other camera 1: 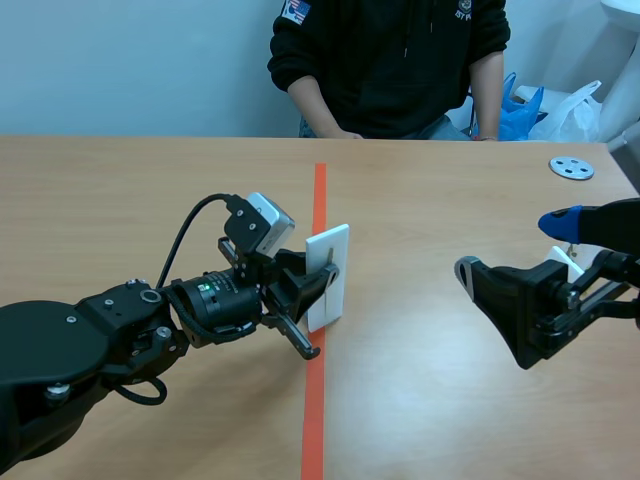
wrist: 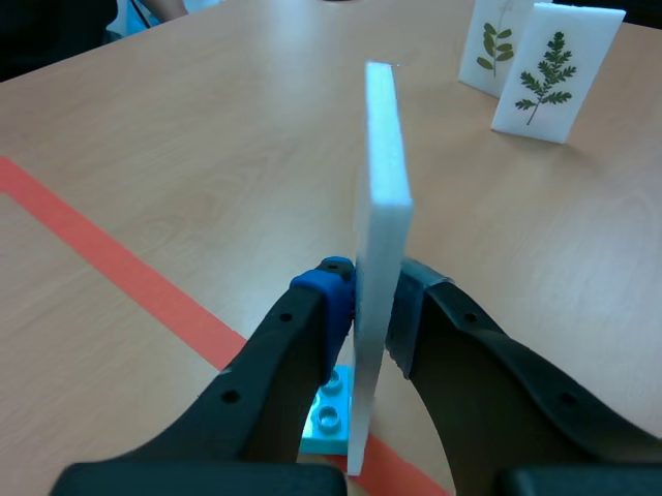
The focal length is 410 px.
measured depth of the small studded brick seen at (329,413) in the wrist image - 15.4 cm
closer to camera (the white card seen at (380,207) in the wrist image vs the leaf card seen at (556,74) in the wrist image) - The white card
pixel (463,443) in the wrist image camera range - 8.5 cm
